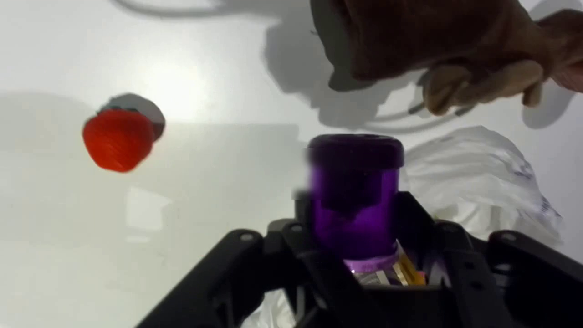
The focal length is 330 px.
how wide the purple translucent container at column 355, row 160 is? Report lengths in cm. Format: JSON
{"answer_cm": 3.5}
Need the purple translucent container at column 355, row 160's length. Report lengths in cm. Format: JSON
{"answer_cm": 5.5}
